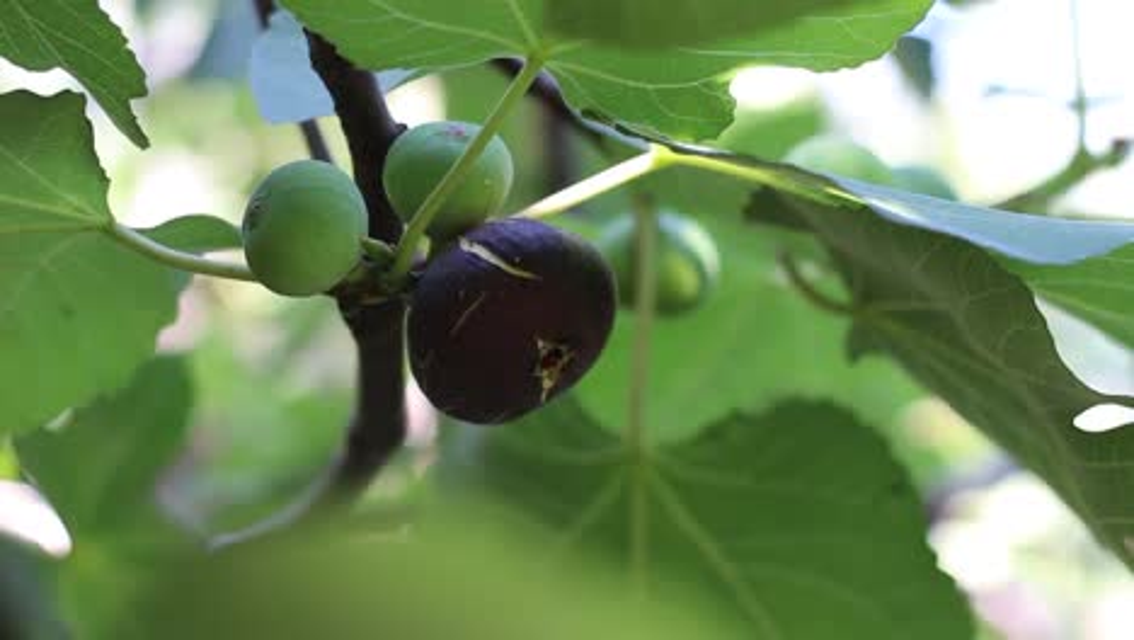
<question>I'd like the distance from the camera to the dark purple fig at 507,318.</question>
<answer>512 millimetres</answer>
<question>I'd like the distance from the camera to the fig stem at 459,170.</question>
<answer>512 millimetres</answer>
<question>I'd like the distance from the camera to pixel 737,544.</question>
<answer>684 millimetres</answer>
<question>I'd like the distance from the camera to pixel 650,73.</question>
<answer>529 millimetres</answer>
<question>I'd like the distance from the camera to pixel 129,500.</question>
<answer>720 millimetres</answer>
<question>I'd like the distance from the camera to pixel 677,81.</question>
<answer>531 millimetres</answer>
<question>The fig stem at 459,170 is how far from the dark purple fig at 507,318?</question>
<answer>33 millimetres</answer>
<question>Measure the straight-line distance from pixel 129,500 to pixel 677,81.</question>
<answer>265 millimetres</answer>
